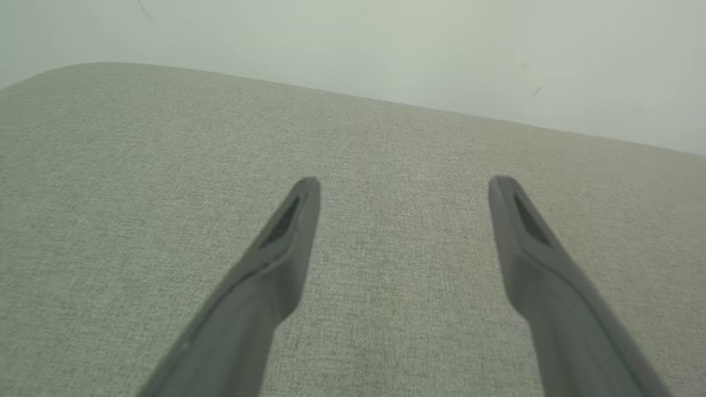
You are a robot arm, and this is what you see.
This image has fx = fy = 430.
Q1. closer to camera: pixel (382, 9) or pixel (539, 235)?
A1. pixel (539, 235)

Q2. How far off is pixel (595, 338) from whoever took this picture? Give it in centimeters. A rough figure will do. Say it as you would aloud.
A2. six centimetres

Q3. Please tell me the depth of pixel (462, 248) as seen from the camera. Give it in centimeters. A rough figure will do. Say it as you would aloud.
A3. twenty-six centimetres

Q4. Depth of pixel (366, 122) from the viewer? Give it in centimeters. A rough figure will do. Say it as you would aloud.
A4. forty centimetres

